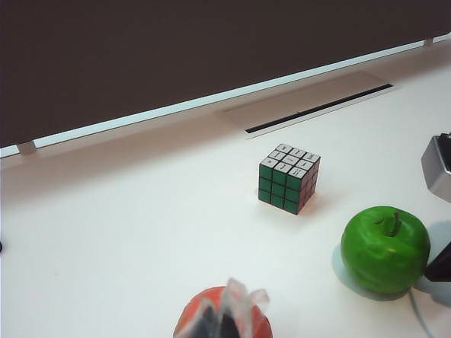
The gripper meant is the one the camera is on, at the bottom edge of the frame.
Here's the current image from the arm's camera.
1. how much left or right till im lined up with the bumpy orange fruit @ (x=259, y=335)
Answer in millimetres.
Right: 15 mm
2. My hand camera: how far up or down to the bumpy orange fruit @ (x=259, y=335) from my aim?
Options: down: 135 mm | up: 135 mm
down: 135 mm
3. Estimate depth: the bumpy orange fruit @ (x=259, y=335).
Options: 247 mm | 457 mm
247 mm
